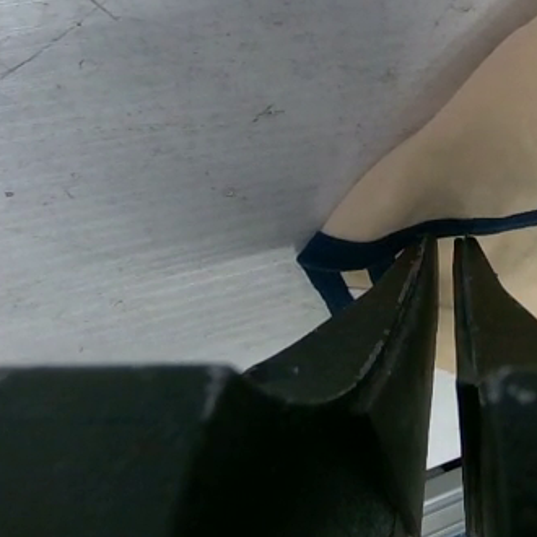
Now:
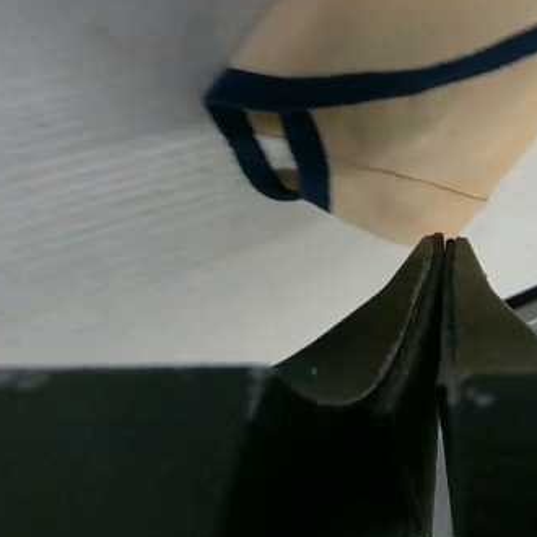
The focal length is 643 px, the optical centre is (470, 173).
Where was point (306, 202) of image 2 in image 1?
hidden
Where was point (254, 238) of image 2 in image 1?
hidden
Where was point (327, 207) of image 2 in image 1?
hidden
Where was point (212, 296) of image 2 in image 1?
hidden
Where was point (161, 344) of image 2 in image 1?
hidden
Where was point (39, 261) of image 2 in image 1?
hidden
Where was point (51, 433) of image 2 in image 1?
on the gripper
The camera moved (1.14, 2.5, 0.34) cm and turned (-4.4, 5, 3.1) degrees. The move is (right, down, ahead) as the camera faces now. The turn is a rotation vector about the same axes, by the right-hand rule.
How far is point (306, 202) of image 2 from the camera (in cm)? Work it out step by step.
In image 1: hidden, so can't triangulate
Estimated depth ≈ 18.5 cm
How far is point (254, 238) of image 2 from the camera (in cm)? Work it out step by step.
In image 1: hidden, so can't triangulate
Estimated depth ≈ 18.5 cm
